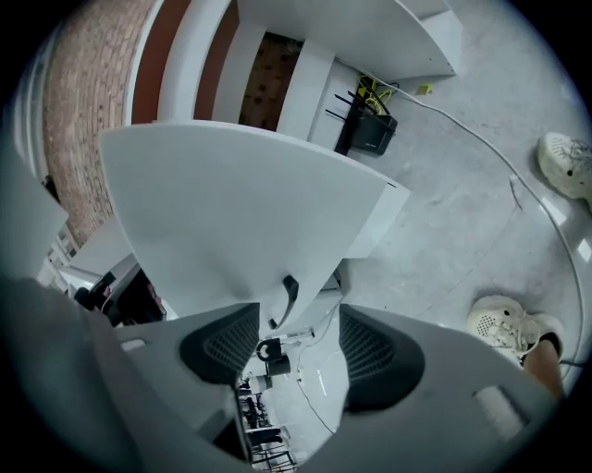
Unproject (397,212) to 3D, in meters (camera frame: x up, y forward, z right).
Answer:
(0.090, 0.459, 0.393)

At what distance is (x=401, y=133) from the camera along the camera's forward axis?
1.411 ft

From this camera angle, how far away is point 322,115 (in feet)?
1.97

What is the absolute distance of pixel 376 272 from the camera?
52.7 cm

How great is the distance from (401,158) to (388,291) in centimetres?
54.0

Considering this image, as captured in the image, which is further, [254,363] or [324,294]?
[254,363]

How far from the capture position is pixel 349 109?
0.59m

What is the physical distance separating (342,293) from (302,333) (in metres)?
0.47

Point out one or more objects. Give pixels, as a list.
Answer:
- black handle (292, 294)

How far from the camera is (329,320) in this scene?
2.425 ft

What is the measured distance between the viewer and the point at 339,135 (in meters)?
0.68

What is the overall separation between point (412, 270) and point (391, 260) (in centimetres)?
8.7

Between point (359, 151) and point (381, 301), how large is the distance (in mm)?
754

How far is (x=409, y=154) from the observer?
1.361 ft

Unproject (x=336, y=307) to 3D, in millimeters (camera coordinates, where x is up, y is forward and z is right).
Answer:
(-389, 693, 228)

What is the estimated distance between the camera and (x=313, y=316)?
0.70 meters

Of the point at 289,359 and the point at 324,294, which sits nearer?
the point at 324,294

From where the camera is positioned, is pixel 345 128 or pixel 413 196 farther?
pixel 345 128
